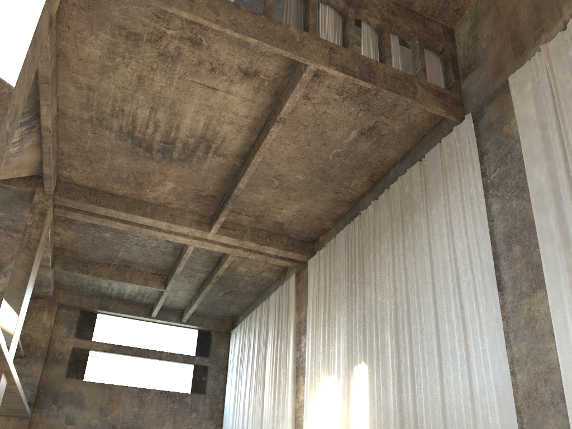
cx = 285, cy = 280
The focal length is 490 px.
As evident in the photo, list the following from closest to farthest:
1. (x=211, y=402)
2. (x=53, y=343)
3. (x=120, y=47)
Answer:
1. (x=120, y=47)
2. (x=53, y=343)
3. (x=211, y=402)

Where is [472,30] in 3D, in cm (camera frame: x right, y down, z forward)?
(410, -551, 1080)

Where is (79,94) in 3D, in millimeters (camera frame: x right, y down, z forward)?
(-4611, -4161, 10937)

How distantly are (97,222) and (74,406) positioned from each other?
31.3ft

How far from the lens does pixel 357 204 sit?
14342mm

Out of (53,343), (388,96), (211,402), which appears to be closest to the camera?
(388,96)

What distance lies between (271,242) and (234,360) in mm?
8084

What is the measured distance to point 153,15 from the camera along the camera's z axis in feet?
29.7

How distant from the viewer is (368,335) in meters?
11.9

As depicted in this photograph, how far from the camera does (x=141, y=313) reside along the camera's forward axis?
2286 cm

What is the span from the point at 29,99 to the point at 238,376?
13788mm

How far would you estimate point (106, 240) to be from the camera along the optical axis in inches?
679

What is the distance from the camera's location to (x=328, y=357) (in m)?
13.7

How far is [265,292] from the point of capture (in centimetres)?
2074

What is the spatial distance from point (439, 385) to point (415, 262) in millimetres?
2843

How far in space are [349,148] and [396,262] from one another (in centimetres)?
312

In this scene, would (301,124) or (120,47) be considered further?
(301,124)

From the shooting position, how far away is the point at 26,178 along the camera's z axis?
13674mm

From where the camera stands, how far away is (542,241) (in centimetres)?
769

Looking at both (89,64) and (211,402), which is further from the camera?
(211,402)

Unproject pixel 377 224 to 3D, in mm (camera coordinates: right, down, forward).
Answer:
(2354, -1459, 12653)

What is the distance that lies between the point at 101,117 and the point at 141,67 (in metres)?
2.00

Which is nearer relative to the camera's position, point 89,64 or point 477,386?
point 477,386
